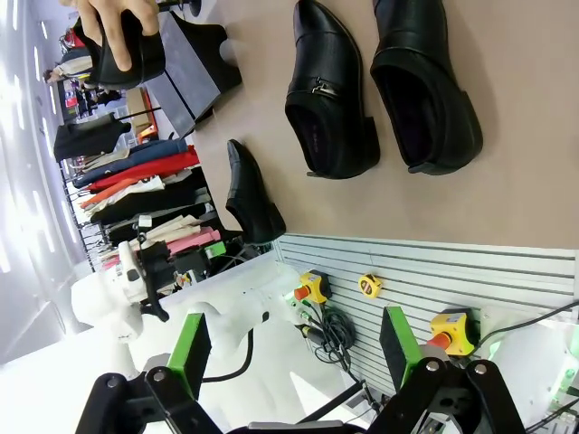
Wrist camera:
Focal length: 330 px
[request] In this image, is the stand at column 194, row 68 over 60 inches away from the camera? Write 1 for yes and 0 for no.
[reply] 0
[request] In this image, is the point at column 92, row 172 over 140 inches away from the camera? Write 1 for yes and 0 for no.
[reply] 0
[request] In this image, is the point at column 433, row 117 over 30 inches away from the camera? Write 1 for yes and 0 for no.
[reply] 0
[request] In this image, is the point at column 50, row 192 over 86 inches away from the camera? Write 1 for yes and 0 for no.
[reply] 1
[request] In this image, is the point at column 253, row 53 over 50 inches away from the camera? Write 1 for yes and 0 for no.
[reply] 0
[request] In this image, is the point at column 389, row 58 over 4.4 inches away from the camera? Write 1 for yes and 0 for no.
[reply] 1
